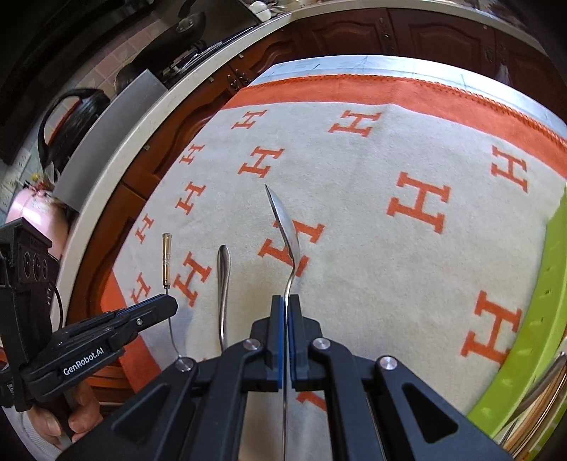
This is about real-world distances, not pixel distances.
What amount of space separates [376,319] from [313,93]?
298mm

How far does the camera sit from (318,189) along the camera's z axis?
184 mm

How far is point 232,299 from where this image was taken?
0.577 feet

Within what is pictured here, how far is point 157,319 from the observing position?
0.149m

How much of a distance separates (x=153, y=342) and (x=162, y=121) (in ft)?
1.387

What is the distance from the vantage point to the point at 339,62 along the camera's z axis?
28.7 cm

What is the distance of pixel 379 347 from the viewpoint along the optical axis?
0.117 metres

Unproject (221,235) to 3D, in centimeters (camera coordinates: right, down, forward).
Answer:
(-6.3, -0.9, 21.1)

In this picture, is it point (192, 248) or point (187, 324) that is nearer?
point (187, 324)

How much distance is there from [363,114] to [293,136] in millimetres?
86

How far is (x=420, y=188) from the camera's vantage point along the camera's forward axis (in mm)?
144

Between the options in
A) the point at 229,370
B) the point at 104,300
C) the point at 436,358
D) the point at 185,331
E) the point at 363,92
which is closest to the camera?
the point at 229,370

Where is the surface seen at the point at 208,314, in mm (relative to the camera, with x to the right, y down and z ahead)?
(-68, 63, 180)

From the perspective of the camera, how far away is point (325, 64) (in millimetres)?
301

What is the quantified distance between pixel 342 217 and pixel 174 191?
259mm

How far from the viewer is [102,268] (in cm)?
36.1

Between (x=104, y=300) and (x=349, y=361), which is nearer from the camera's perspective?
(x=349, y=361)

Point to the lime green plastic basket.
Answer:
(532, 355)
